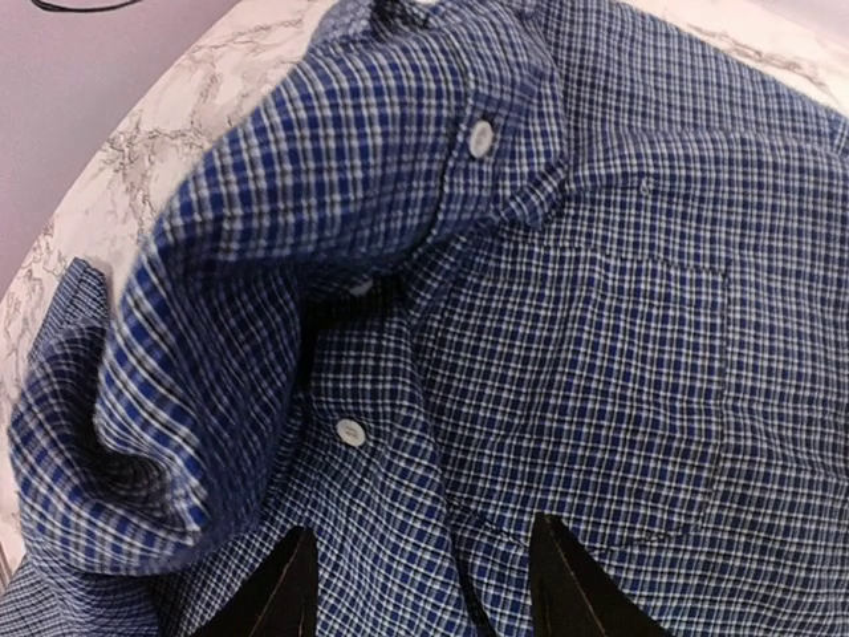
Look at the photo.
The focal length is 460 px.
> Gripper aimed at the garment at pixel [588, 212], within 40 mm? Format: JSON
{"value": false}
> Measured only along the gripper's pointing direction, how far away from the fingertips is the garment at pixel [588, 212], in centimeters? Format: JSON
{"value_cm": 13.5}
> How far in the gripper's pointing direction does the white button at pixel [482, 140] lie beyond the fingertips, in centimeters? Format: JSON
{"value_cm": 11.4}
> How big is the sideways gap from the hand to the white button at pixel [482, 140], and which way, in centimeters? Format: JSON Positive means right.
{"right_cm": 2.5}
